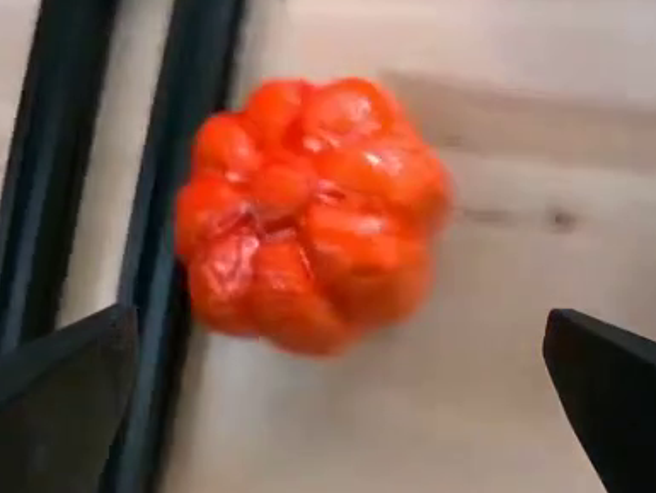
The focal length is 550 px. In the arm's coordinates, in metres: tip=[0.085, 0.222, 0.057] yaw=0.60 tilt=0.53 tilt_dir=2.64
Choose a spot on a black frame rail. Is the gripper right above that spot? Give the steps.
Black frame rail: at (166, 217)
Where the gripper would land: (384, 326)
Error right in the image ≈ -0.077 m
Error up in the image ≈ 0.037 m
Image right, in the arm's axes = (cos(yaw), sin(yaw)) = (cos(0.60), sin(0.60)) = (0.825, 0.565)
Image up, in the arm's axes = (-sin(yaw), cos(yaw)) = (-0.565, 0.825)
Move = error right × image right + error up × image up = -0.077 × (0.825, 0.565) + 0.037 × (-0.565, 0.825) = (-0.084, -0.013) m
New position = tip + move = (0.085, 0.222) + (-0.084, -0.013) = (0.001, 0.209) m
Length of the move = √((-0.084)² + (-0.013)²) = 0.085 m
Lined up (within 0.02 m)? 0.085 ≥ 0.02, so no
